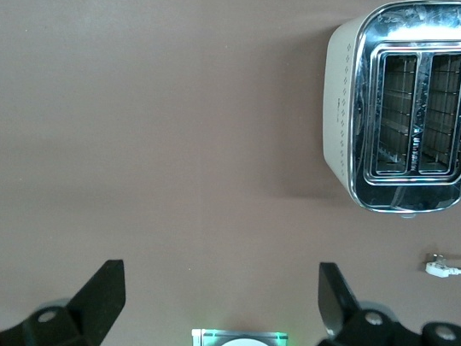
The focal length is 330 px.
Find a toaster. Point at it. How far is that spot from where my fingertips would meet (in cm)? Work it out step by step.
Where the fingertips would meet: pixel (224, 269), depth ≈ 16.4 cm
Toaster: pixel (406, 83), depth ≈ 39.6 cm
Forward = object depth − fingertip depth = 39.6 − 16.4 = 23.2 cm
Right of the fingertips ≈ 20.4 cm
Down from the fingertips ≈ -13.9 cm
Total distance = √(forward² + right² + down²) = √(23.2² + 20.4² + (-13.9)²) = 33.9 cm
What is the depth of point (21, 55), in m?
0.55
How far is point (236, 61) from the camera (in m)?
0.54
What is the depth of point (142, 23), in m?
0.53
